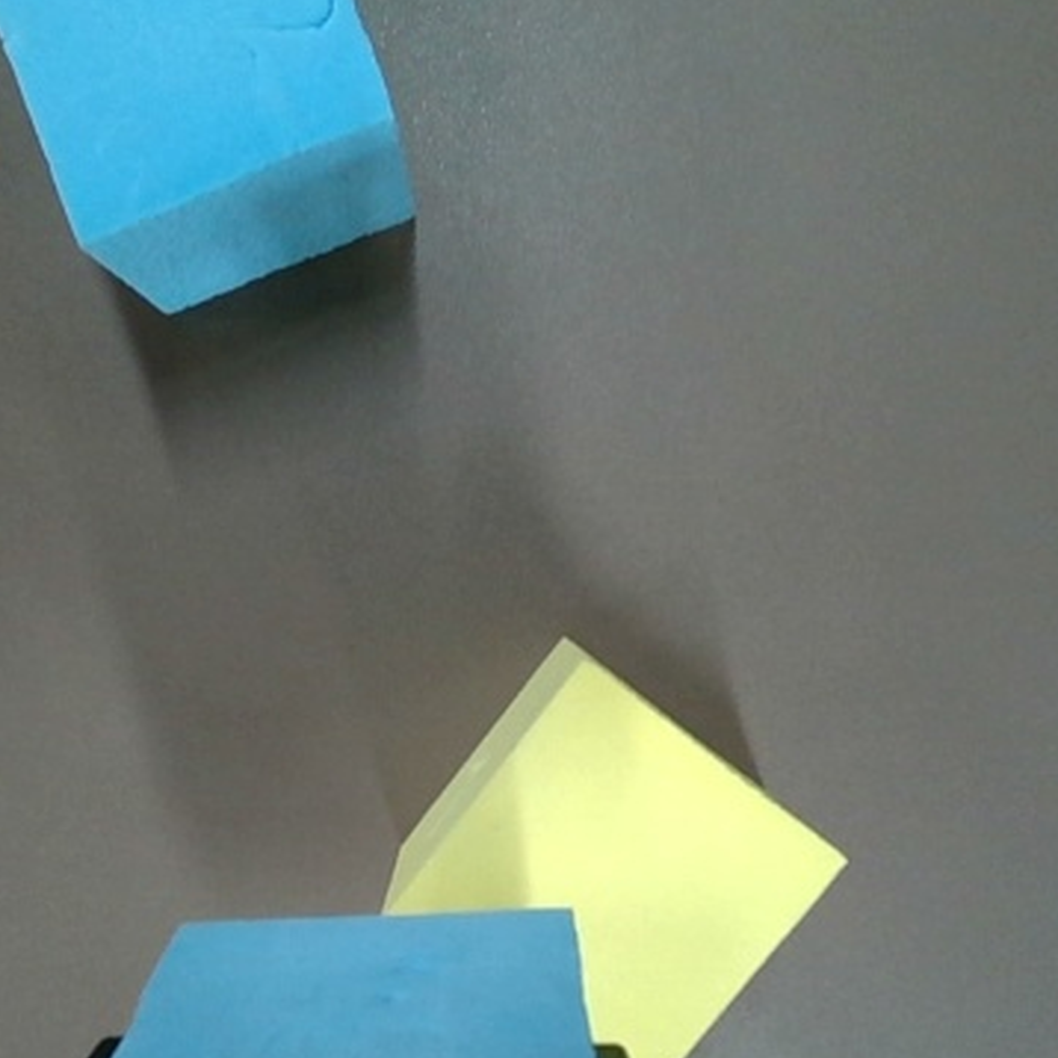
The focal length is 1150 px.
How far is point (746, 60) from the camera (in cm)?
24.4
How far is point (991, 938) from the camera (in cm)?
26.7
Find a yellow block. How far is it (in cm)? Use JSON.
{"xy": [583, 808], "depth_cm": 20.6}
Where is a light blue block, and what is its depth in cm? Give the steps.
Pixel: (217, 128)
Edges: (49, 158), (367, 39)
Size in pixels = sqrt((367 - 49)**2 + (158 - 39)**2) = 340 px
Actual size ~ 5.8 cm
Distance = focal length * actual size / size in pixels = 1150 * 5.8 / 340 = 19.6 cm
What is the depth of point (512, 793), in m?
0.207
